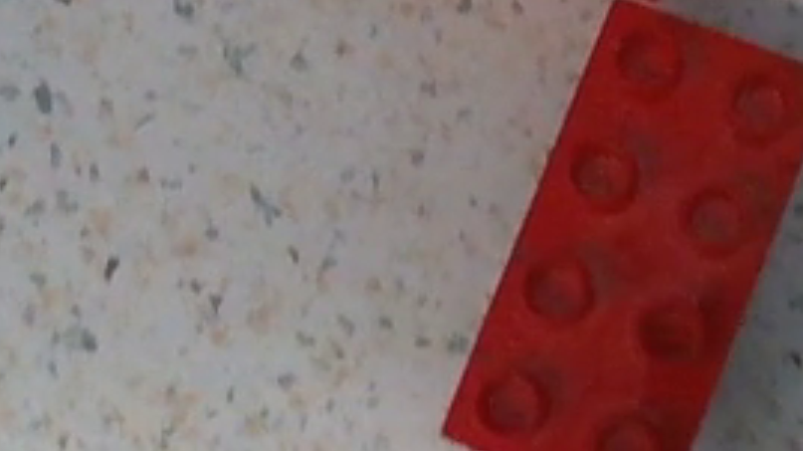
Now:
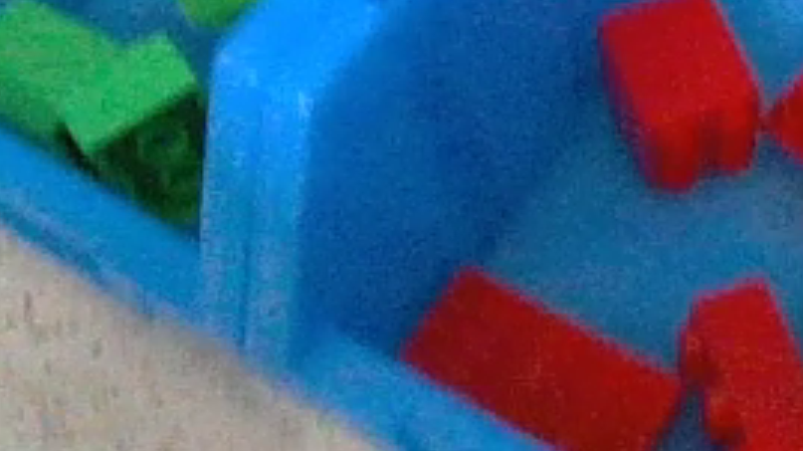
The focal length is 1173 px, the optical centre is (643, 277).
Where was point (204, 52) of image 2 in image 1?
out of view
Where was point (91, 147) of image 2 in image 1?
out of view
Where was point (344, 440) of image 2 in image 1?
out of view
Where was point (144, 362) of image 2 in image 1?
out of view
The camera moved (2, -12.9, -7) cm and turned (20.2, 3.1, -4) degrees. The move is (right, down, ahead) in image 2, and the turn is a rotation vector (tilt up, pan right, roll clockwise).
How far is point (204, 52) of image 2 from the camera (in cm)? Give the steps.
In image 1: out of view, so can't triangulate
Estimated depth ~ 34.5 cm
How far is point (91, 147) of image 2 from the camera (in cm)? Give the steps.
In image 1: out of view, so can't triangulate
Estimated depth ~ 27.8 cm
